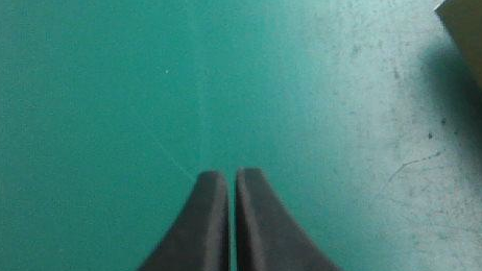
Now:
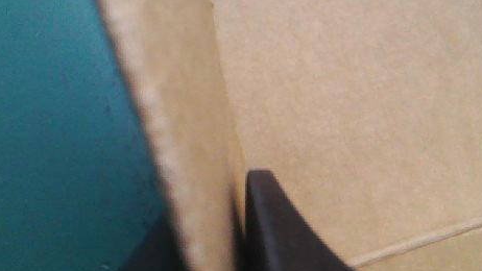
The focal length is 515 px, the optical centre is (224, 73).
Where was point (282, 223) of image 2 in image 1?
on the gripper
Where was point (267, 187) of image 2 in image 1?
on the gripper
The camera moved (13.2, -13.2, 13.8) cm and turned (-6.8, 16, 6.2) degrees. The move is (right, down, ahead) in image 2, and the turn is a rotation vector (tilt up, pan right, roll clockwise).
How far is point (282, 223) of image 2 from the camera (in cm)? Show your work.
In image 1: it moves with the camera, so can't triangulate
Estimated depth ≈ 9.0 cm
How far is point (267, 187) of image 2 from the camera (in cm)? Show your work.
In image 1: it moves with the camera, so can't triangulate
Estimated depth ≈ 10.5 cm
